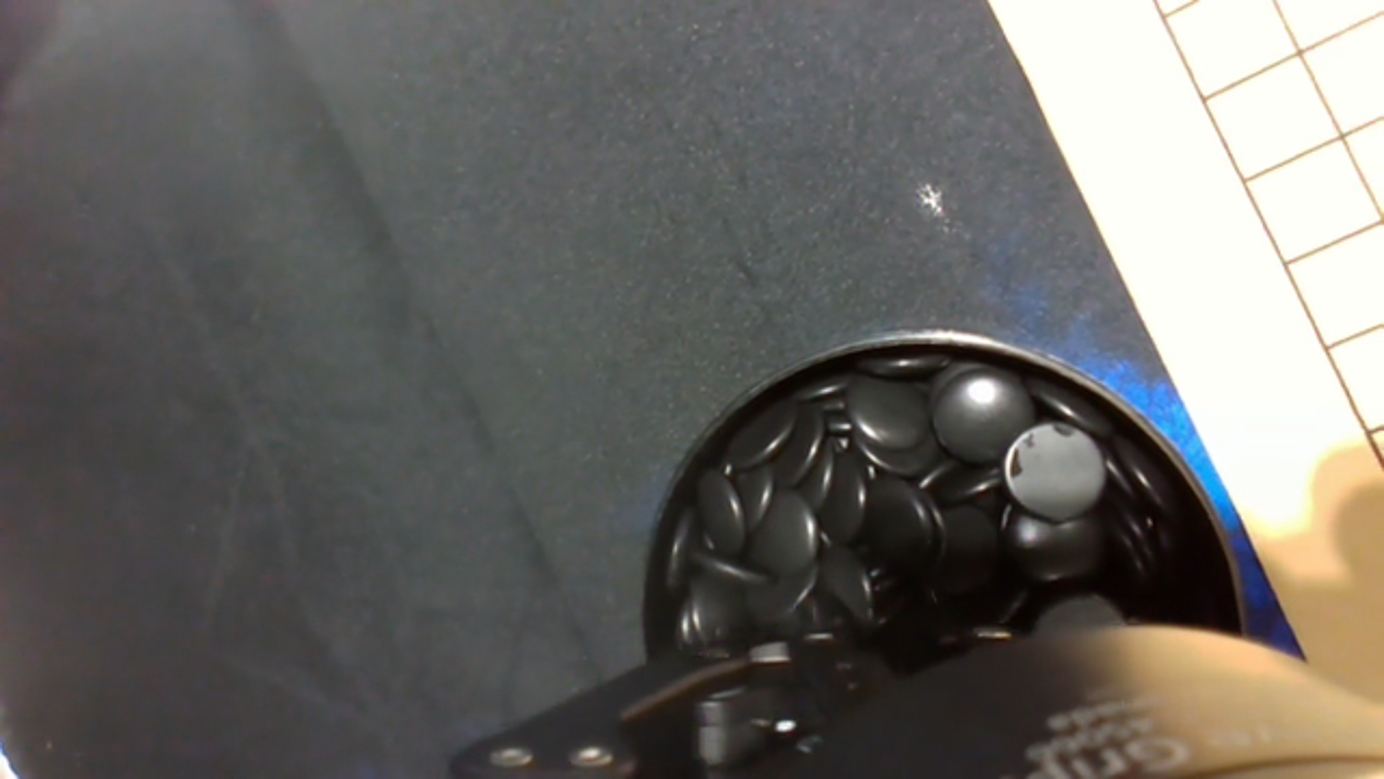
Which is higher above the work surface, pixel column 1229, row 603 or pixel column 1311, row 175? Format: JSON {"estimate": "pixel column 1229, row 603"}
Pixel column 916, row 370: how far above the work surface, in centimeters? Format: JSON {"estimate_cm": 3.9}
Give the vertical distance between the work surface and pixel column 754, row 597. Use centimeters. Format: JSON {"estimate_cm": 4.1}
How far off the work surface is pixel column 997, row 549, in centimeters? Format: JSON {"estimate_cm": 4.2}
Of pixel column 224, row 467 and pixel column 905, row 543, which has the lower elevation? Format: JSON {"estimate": "pixel column 224, row 467"}
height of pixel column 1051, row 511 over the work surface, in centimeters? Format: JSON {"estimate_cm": 4.6}
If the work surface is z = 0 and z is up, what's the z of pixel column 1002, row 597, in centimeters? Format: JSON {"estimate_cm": 4.3}
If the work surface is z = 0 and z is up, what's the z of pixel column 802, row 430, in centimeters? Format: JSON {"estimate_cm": 4.0}
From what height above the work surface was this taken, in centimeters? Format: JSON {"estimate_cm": 26.8}
